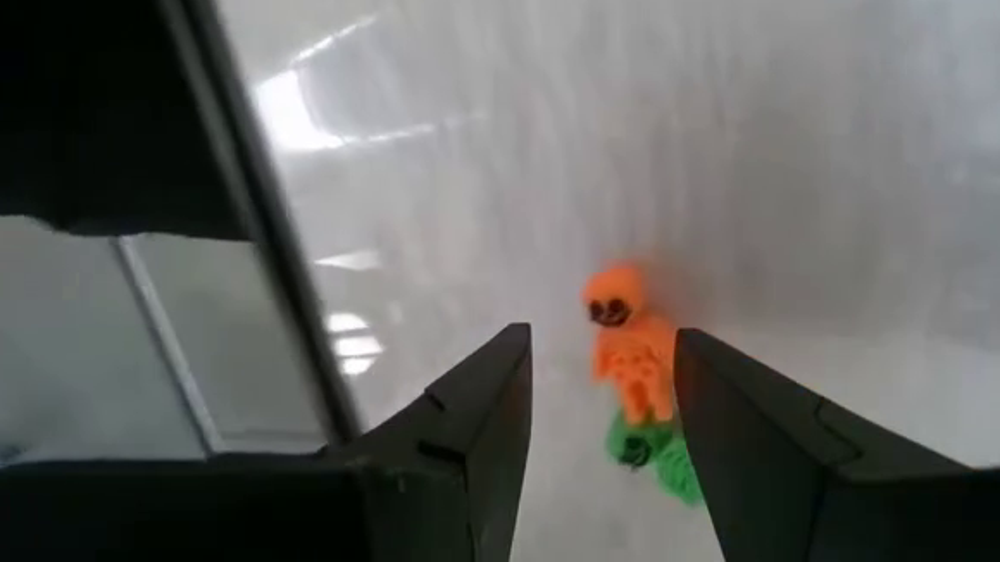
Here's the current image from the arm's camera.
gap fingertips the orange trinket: 1.3 cm
